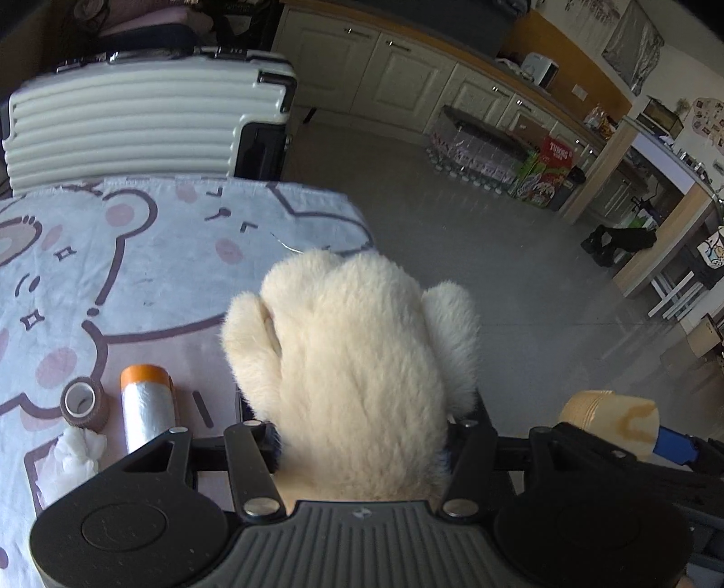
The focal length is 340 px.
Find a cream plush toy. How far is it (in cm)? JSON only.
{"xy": [358, 364], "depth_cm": 10.1}
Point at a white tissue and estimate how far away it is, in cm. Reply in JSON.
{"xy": [84, 442], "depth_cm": 17.8}
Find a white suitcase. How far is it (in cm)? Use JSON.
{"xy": [209, 111], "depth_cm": 36.1}
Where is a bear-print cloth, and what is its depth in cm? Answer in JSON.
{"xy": [116, 272], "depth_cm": 30.2}
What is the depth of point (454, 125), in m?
1.10
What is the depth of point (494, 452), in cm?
8.2
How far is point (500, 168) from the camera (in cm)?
123.0
